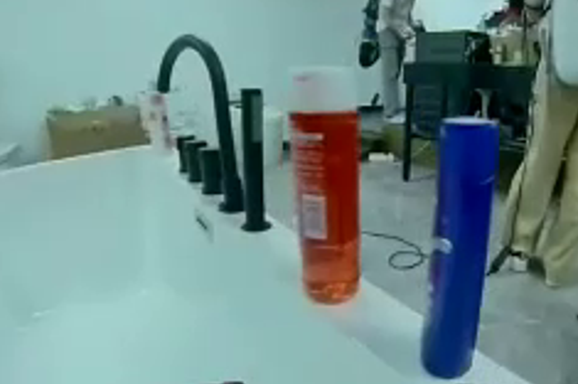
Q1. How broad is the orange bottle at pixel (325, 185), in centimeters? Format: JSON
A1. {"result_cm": 5.7}

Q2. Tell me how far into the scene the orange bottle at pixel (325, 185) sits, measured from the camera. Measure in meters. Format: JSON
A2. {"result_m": 0.307}

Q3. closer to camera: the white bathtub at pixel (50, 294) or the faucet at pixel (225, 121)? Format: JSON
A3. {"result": "faucet"}

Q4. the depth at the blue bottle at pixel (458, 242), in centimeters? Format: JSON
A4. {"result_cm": 22.1}

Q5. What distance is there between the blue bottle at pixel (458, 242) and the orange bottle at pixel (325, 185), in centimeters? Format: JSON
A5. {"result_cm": 12.7}

